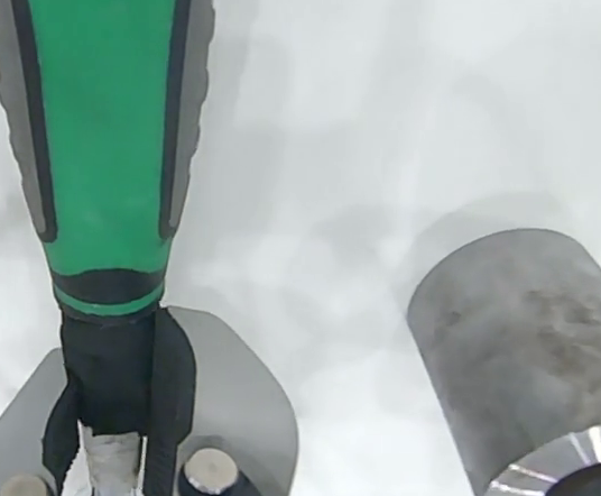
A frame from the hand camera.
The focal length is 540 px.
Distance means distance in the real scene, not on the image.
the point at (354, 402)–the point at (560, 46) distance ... 9.6 centimeters
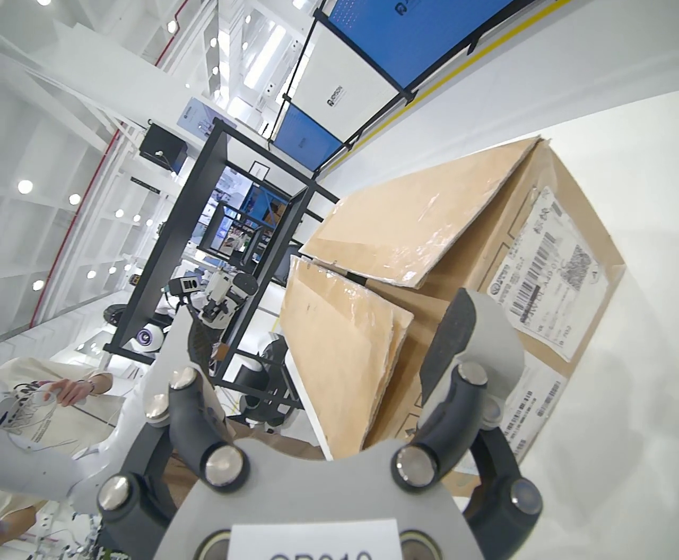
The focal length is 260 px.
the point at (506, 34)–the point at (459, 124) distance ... 78.8 centimeters
